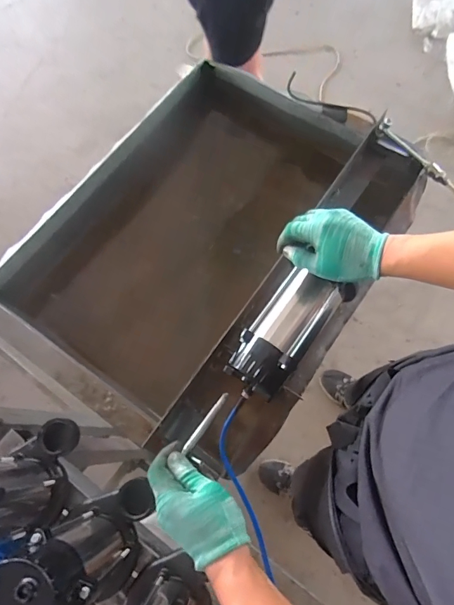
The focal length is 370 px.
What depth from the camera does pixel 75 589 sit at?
356 mm

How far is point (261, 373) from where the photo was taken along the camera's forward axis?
52.1 cm

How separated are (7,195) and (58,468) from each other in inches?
59.23

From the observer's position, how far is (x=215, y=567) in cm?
35.9

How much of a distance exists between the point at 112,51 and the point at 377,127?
1.54 metres

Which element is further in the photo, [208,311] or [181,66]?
[181,66]

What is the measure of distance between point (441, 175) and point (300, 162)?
0.35 meters

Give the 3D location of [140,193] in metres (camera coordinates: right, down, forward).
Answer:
(-0.190, -0.239, 0.842)

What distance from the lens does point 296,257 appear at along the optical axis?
1.644ft

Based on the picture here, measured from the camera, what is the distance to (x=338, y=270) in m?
0.48

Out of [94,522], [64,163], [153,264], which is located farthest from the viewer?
[64,163]

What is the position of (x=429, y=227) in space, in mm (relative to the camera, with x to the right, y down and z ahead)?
(817, -296, 1483)

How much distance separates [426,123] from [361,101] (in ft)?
1.06

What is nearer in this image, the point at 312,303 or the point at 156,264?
the point at 312,303

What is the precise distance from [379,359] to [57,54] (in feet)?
6.32

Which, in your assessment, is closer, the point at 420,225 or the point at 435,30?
the point at 420,225

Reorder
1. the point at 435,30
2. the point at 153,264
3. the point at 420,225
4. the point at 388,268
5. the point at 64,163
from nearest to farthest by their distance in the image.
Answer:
the point at 388,268, the point at 153,264, the point at 420,225, the point at 64,163, the point at 435,30

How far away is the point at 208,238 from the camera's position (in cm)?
88.2

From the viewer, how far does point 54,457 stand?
0.56 m

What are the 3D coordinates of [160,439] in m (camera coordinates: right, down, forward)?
(-0.104, 0.216, 0.576)

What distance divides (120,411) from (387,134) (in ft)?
2.34

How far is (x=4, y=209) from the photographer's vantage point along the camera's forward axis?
1660mm

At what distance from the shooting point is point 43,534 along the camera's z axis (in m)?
0.38
